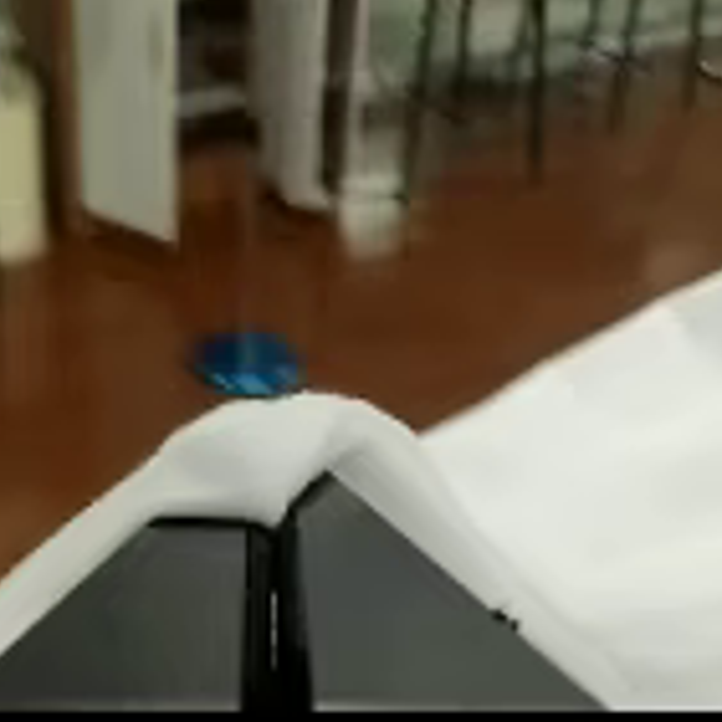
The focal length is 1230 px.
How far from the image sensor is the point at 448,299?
2353mm

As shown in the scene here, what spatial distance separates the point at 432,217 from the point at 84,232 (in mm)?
744

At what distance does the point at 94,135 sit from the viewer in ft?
7.704

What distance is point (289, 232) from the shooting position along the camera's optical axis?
251.2cm

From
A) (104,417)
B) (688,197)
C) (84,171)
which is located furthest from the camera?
(688,197)

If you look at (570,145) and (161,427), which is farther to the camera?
(570,145)

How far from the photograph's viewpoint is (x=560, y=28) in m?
3.425

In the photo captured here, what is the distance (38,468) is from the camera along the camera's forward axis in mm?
1782

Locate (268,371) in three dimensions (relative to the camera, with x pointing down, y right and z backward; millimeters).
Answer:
(17, -155, -2068)

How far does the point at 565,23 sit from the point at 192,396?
6.389 ft

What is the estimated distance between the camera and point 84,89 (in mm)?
2308

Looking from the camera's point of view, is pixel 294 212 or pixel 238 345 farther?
pixel 294 212

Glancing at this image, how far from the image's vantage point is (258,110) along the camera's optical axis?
260.9 cm

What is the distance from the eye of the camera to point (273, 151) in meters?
2.622

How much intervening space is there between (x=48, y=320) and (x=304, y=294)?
0.481 metres

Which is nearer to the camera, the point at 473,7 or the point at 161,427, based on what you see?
the point at 161,427

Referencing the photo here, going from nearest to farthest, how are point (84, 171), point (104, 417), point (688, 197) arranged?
point (104, 417) → point (84, 171) → point (688, 197)

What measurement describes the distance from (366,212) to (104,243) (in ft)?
1.902

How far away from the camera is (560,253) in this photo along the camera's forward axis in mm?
2582

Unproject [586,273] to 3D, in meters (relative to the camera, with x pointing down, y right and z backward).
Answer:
(-0.177, 0.455, -2.514)

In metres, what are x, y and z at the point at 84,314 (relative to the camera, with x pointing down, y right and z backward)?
(-0.081, -0.487, -2.145)

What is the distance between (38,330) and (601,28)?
6.936 ft

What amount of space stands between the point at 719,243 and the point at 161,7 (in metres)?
1.321
